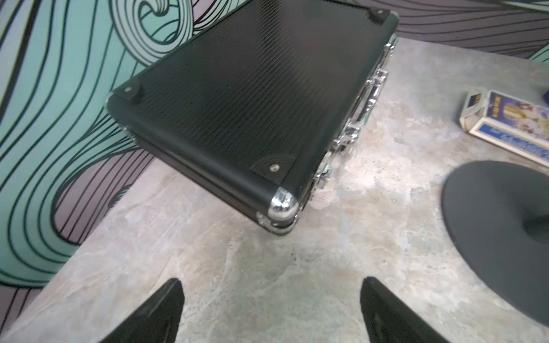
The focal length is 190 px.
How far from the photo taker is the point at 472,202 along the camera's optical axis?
18.4 centimetres

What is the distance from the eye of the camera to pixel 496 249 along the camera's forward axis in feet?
0.53

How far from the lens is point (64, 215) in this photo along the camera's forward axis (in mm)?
198

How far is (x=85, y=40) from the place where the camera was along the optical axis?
0.17m

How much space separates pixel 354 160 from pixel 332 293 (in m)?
0.13

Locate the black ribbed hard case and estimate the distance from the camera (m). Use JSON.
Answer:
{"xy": [252, 97], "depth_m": 0.182}

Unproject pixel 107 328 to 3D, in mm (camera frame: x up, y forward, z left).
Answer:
(-115, 153, 131)

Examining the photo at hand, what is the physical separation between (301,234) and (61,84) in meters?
0.25

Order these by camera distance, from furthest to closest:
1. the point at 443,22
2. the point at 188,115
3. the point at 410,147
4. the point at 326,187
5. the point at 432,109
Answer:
the point at 443,22
the point at 432,109
the point at 410,147
the point at 326,187
the point at 188,115

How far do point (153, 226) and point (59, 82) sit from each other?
14.3 cm

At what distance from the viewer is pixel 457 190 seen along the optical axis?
0.19 meters

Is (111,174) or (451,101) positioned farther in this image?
(451,101)

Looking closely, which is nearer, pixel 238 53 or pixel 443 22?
pixel 238 53

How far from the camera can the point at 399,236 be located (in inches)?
6.82

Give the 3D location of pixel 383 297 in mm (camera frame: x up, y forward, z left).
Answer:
(-47, 78, -46)

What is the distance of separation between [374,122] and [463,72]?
0.18m

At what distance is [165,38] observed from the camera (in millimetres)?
240

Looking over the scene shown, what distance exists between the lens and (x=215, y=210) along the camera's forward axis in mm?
195
